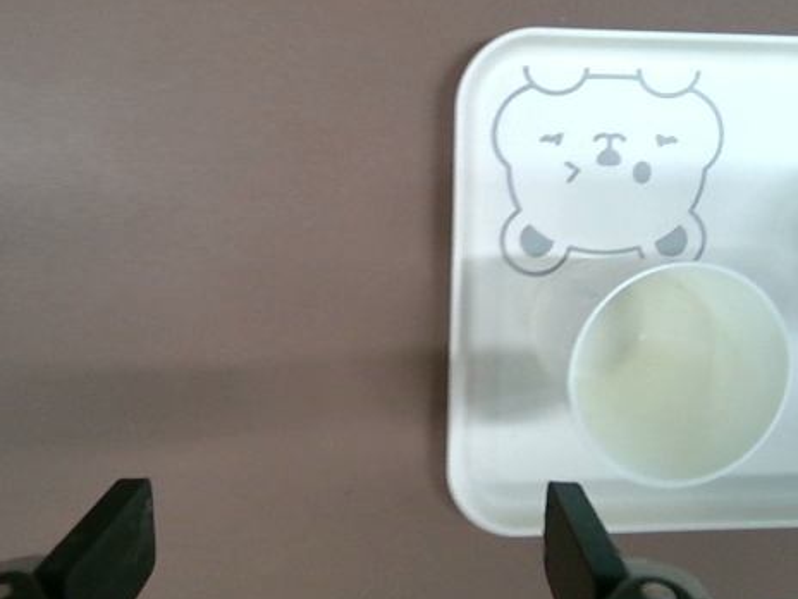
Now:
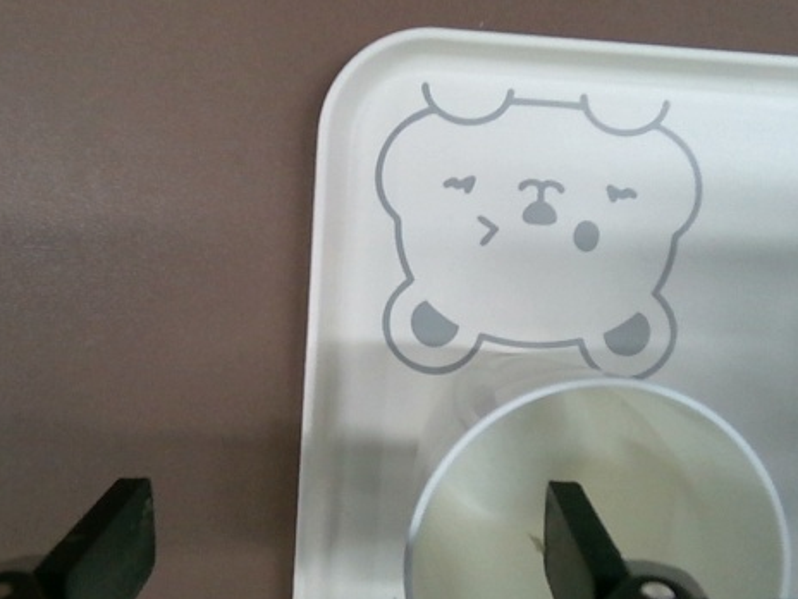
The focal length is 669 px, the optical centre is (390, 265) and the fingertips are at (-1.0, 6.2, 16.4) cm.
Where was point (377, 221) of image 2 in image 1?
[494, 168]
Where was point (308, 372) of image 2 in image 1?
[455, 282]
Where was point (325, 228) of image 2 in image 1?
[459, 176]
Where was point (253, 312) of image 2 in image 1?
[407, 240]
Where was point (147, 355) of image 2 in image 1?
[330, 277]
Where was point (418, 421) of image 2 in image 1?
[527, 311]
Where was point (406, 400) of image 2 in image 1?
[518, 296]
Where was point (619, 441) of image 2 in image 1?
[669, 315]
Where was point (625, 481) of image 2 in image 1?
[677, 340]
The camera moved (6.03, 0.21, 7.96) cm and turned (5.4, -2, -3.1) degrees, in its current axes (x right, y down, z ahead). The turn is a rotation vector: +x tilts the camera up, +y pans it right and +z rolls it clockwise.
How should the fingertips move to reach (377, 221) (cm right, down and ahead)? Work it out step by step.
Same point in image 1: (494, 168)
Lens distortion: small
Corrected for the turn = (494, 168) rotated by (-5.4, 2, 3.1) degrees = (520, 238)
Shift in x = 520 - 377 = 143 px
Pixels from centre = 520 - 390 = 130 px
Depth = (focal length * move right - pixels from centre * move ahead) / shift = (669 * 6.03 - 130 * 7.96) / 143 = (4034.07 - 1034.8) / 143 = 2999.27 / 143 = 21.0 cm
Right of the camera = (x - centre x) * depth / focal length = (377 - 390) * 21.0 / 669 = -0.4 cm
Down from the camera = (y - centre y) * depth / focal length = (221 - 265) * 21.0 / 669 = -1.4 cm
Offset = (right, down, depth) - fingertips = (-0.4, -1.4, 21.0) - (-1.0, 6.2, 16.4) = (0.6, -7.6, 4.6) cm
Would the fingertips close on that exact spot? no
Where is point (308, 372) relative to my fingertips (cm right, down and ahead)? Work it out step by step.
Same point in image 1: (455, 282)
Lens distortion: small
Corrected for the turn = (455, 282) rotated by (-5.4, 2, 3.1) degrees = (476, 350)
Shift in x = 476 - 308 = 168 px
Pixels from centre = 476 - 390 = 86 px
Depth = (focal length * move right - pixels from centre * move ahead) / shift = (669 * 6.03 - 86 * 7.96) / 168 = (4034.07 - 684.56) / 168 = 3349.51 / 168 = 19.9 cm
Right of the camera = (x - centre x) * depth / focal length = (308 - 390) * 19.9 / 669 = -2.4 cm
Down from the camera = (y - centre y) * depth / focal length = (372 - 265) * 19.9 / 669 = 3.2 cm
Offset = (right, down, depth) - fingertips = (-2.4, 3.2, 19.9) - (-1.0, 6.2, 16.4) = (-1.4, -3.0, 3.5) cm
Would the fingertips close on that exact spot? no
